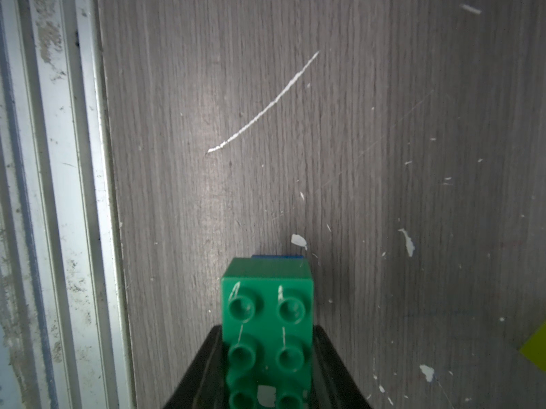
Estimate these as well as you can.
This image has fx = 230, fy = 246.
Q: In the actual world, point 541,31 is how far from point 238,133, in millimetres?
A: ~155 millimetres
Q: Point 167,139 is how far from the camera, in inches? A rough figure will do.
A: I'd estimate 5 inches.
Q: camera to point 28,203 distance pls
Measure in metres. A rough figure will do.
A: Point 28,203 sits about 0.15 metres away.
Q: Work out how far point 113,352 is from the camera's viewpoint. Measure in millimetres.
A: Roughly 160 millimetres.
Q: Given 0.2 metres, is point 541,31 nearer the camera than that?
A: yes
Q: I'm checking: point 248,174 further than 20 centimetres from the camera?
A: no
